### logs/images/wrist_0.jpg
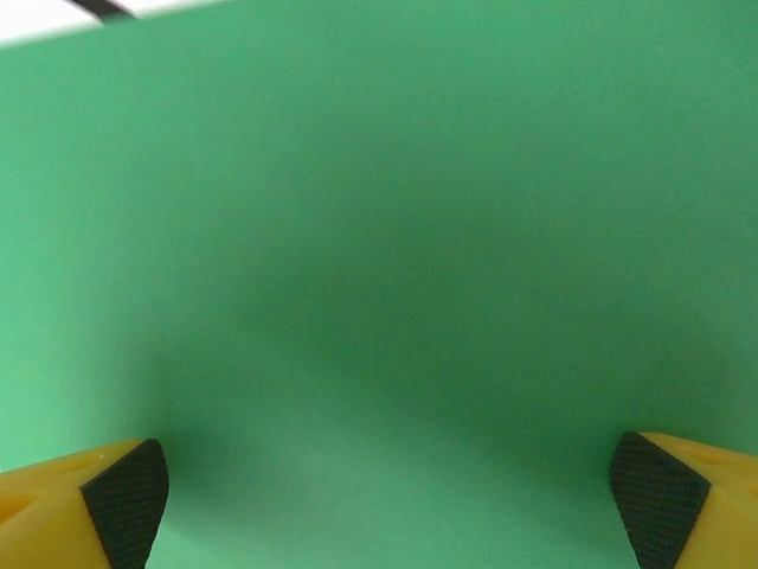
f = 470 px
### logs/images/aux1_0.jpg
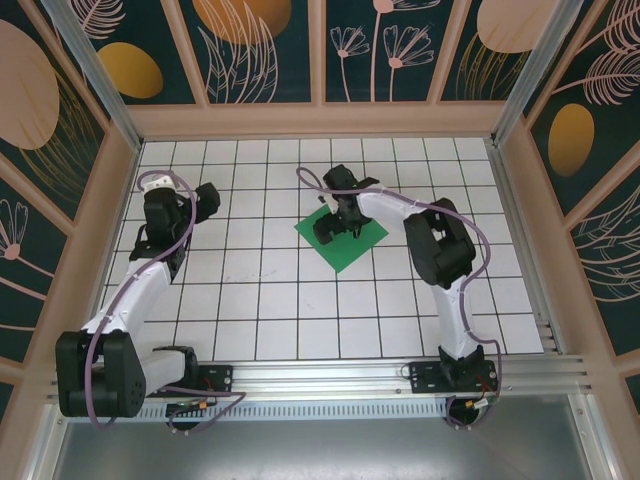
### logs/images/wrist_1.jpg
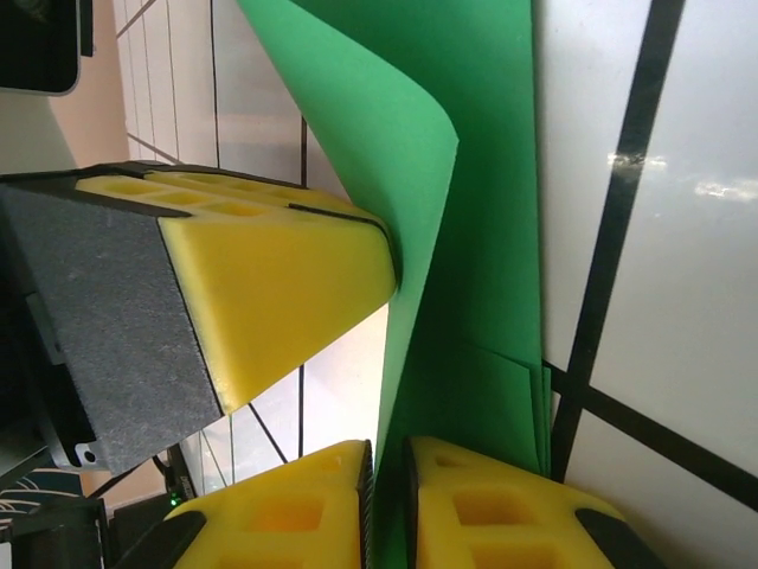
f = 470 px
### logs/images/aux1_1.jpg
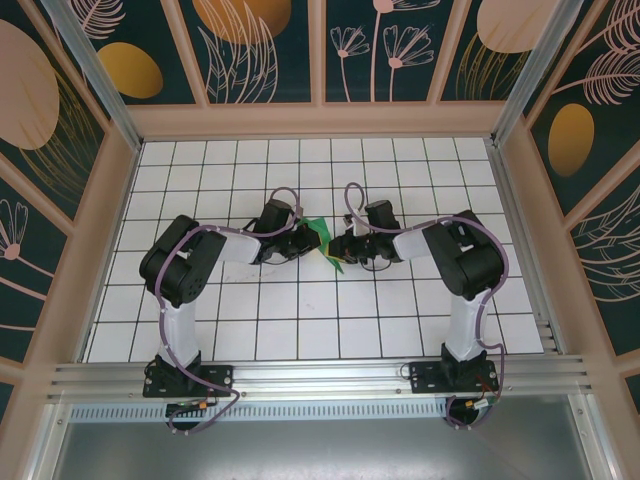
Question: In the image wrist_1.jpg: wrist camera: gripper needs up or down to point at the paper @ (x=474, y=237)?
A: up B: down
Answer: A: up

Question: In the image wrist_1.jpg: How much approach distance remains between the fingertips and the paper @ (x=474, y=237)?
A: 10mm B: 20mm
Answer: A: 10mm

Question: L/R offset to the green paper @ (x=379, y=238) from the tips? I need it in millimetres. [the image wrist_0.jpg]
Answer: Left 2mm.

